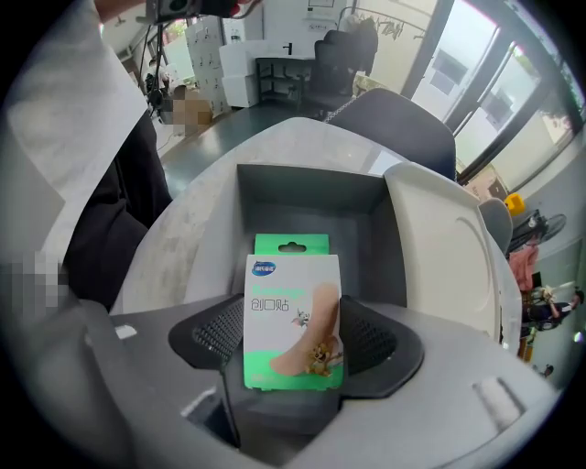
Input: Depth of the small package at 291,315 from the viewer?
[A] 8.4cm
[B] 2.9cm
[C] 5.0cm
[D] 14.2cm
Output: [A] 8.4cm
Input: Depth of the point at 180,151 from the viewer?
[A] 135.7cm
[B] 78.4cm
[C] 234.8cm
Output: [A] 135.7cm
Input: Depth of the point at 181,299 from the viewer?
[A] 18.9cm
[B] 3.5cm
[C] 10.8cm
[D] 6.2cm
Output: [C] 10.8cm
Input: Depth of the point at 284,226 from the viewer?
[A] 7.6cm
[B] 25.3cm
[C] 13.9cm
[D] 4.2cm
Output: [C] 13.9cm
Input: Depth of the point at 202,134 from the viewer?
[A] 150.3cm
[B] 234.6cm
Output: [A] 150.3cm
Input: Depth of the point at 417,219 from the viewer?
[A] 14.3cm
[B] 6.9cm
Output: [B] 6.9cm
